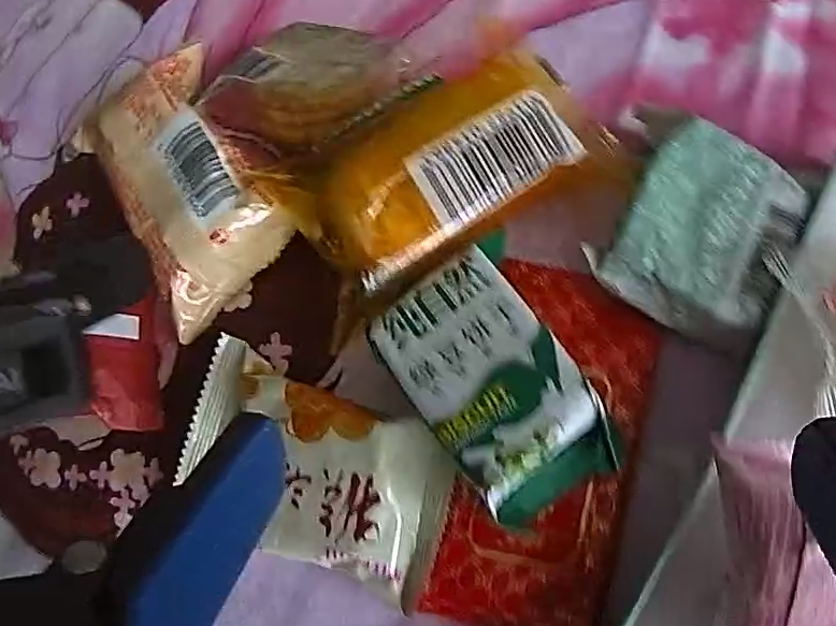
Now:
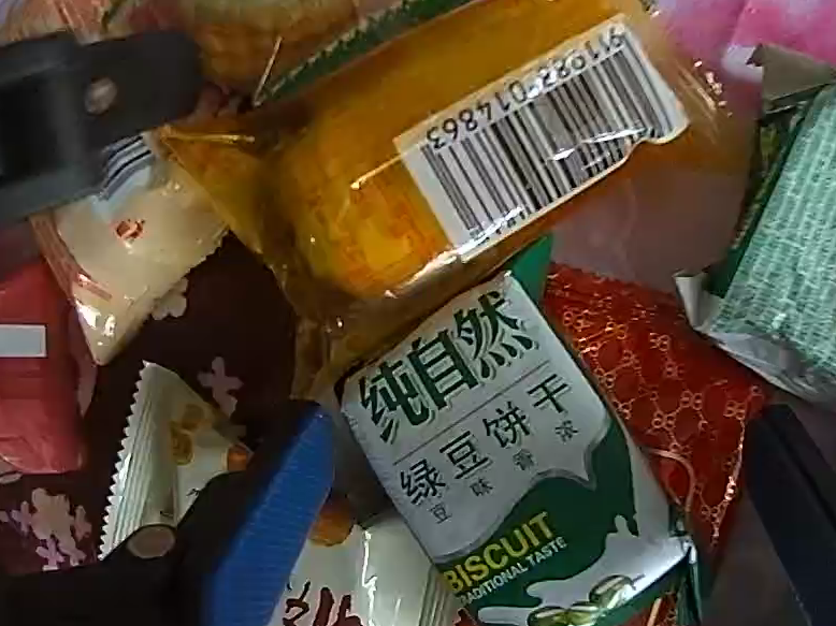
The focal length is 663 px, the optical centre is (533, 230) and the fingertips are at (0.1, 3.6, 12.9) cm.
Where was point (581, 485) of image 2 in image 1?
[525, 365]
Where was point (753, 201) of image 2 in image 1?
[631, 198]
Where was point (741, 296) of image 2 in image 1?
[623, 251]
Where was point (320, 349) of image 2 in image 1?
[356, 300]
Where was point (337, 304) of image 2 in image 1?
[369, 266]
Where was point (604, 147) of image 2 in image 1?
[532, 167]
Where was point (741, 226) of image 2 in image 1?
[622, 211]
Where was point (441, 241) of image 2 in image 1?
[434, 222]
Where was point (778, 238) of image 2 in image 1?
[645, 215]
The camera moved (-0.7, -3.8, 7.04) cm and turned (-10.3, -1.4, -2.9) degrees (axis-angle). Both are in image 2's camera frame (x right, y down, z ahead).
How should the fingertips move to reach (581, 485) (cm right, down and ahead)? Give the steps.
Same point in image 1: (525, 365)
Lens distortion: small
With the camera's turn undone = (525, 365) rotated by (10.3, 1.4, 2.9) degrees = (538, 244)
Parallax in y = 244 - 485 = -241 px
Pixels from centre = 244 - 230 = 14 px
Depth = (focal length · move down - pixels from centre · move ahead) / parallax = (663 · (-3.8) - 14 · 7.04) / (-241) = (-2519.4 - 98.56) / (-241) = -2617.96 / (-241) = 10.9 cm
Right of the camera ≈ 0.8 cm
Down from the camera ≈ 4.4 cm
From the fingertips = (right, down, depth) - fingertips = (0.8, 4.4, 10.9) - (0.1, 3.6, 12.9) = (0.7, 0.8, -2.0) cm
Between the fingers? yes
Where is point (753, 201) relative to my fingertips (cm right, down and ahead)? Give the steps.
Same point in image 1: (631, 198)
Lens distortion: small
With the camera's turn undone = (631, 198) rotated by (10.3, 1.4, 2.9) degrees = (655, 81)
Parallax in y = 81 - 201 = -120 px
Pixels from centre = 81 - 230 = -149 px
Depth = (focal length · move down - pixels from centre · move ahead) / parallax = (663 · (-3.8) - (-149) · 7.04) / (-120) = (-2519.4 - (-1048.96)) / (-120) = -1470.44 / (-120) = 12.3 cm
Right of the camera ≈ 4.2 cm
Down from the camera ≈ -0.6 cm
From the fingertips = (right, down, depth) - fingertips = (4.2, -0.6, 12.3) - (0.1, 3.6, 12.9) = (4.1, -4.2, -0.6) cm
Between the fingers? no
